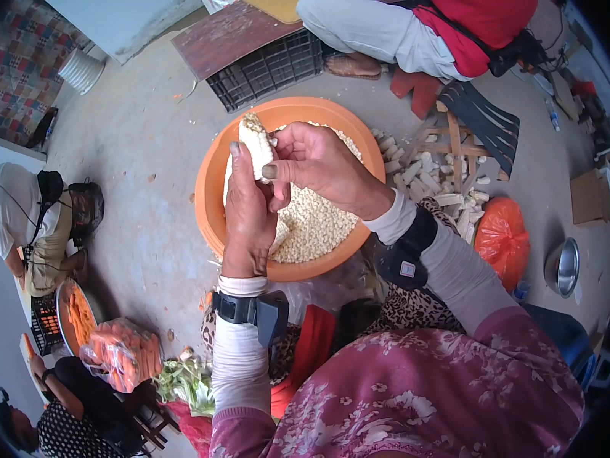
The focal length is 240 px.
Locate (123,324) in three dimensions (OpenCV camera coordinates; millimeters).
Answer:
(-736, 403, 687)

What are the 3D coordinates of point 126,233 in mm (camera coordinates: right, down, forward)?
(-794, 24, 825)

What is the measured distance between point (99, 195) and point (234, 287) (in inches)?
46.75

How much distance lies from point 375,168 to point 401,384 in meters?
0.49

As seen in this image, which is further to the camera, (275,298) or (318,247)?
(318,247)

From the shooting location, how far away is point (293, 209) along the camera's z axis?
0.68 metres

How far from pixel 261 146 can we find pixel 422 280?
0.23 metres

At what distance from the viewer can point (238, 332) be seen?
25.9cm

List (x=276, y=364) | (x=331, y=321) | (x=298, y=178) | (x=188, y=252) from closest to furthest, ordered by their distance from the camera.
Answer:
(x=298, y=178), (x=276, y=364), (x=331, y=321), (x=188, y=252)

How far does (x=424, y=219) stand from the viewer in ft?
0.77

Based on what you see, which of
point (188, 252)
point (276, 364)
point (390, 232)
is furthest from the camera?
point (188, 252)

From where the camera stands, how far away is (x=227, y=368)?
0.840ft

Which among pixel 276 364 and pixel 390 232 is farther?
pixel 276 364

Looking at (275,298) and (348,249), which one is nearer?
(275,298)

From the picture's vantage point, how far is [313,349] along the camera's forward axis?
15.64 inches

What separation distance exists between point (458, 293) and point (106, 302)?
4.318 feet

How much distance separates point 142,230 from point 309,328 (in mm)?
812

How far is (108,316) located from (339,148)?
4.026ft

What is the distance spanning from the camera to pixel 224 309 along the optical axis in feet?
0.83

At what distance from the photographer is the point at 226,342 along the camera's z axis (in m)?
0.26

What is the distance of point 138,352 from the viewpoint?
0.63 m

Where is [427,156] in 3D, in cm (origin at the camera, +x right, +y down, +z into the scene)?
(40.6, -23.5, 67.1)

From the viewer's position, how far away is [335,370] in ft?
0.92
